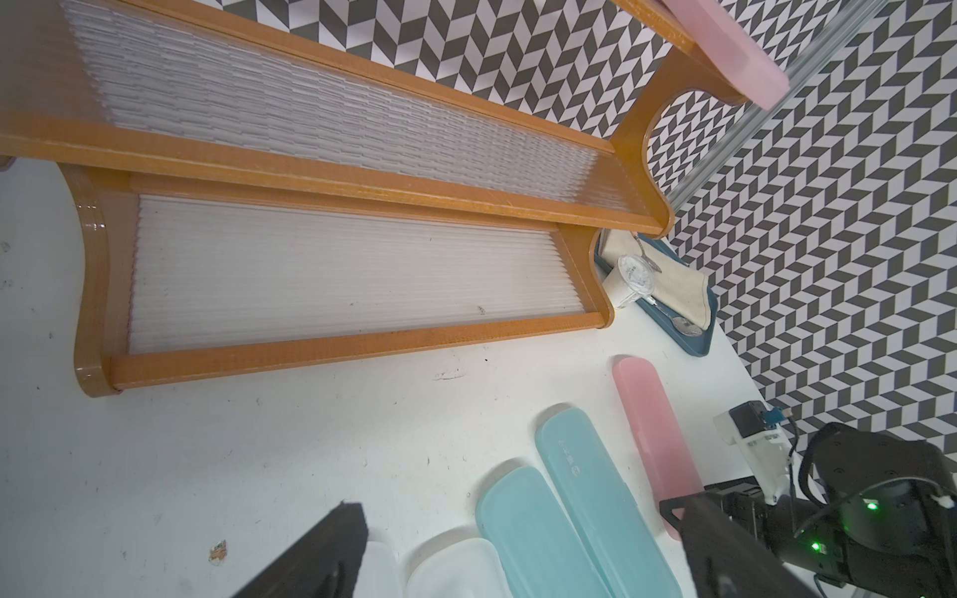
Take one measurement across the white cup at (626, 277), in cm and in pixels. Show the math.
Actual span ≈ 6.4 cm
Edge pixels: (618, 260), (637, 299)
Span in pixels = sqrt((637 - 618)^2 + (299 - 260)^2) = 43 px
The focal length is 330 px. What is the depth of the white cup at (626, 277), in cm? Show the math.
Depth = focal length * actual span / span in pixels = 330 * 6.4 / 43 = 49.1 cm
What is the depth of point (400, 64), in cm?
38.8
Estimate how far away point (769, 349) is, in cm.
69.7
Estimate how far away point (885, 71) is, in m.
0.530
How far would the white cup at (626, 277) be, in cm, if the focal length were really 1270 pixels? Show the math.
Depth = focal length * actual span / span in pixels = 1270 * 6.4 / 43 = 189.0 cm
